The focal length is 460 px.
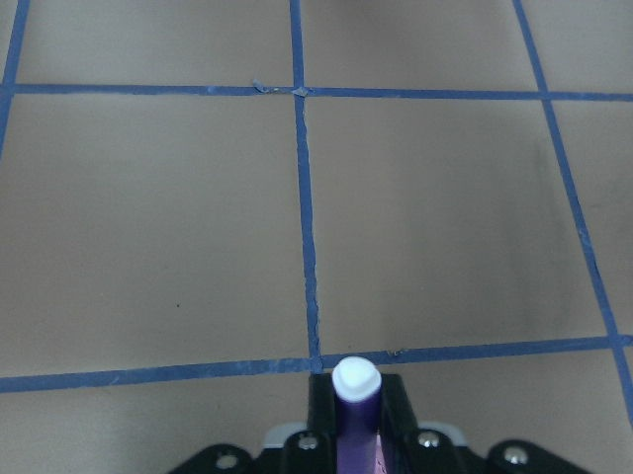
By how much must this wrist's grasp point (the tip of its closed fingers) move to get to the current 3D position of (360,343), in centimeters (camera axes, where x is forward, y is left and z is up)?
(18.7, -1.9, -2.2)

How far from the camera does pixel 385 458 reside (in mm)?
143

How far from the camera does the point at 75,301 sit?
1.090 ft

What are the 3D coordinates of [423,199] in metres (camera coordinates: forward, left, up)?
(0.395, -0.090, 0.034)

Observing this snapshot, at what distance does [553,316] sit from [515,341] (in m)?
0.04

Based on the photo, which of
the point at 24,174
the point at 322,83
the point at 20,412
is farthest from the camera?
the point at 322,83

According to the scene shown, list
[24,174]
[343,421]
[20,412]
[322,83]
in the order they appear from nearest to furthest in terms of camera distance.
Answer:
[343,421] → [20,412] → [24,174] → [322,83]

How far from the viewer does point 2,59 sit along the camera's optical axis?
0.39m

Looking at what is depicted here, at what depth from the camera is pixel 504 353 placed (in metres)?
0.36

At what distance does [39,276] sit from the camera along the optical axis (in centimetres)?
33.5

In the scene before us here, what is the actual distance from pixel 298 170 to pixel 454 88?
0.18m

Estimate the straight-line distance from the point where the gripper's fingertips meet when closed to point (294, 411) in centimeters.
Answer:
18.0

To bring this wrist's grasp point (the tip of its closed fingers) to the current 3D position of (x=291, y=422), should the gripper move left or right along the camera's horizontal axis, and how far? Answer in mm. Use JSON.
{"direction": "left", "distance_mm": 32}

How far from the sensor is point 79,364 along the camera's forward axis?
0.32 metres

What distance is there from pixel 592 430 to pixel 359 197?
253 mm

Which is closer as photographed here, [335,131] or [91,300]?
[91,300]

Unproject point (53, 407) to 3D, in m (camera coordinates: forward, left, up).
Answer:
(0.308, 0.179, -0.114)

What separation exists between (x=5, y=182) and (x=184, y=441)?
24.2cm

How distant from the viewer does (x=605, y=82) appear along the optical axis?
0.47m

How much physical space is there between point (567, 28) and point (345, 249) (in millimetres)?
356

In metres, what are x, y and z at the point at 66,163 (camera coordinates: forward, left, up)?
(0.367, 0.202, 0.060)

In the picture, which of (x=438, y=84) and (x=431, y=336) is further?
(x=438, y=84)

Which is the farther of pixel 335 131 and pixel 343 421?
pixel 335 131

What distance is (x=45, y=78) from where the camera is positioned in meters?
0.39

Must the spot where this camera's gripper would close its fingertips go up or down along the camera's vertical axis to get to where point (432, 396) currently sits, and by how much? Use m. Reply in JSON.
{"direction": "down", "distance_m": 0.060}

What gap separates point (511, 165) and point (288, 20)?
0.828 feet

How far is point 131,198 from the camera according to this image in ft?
1.19
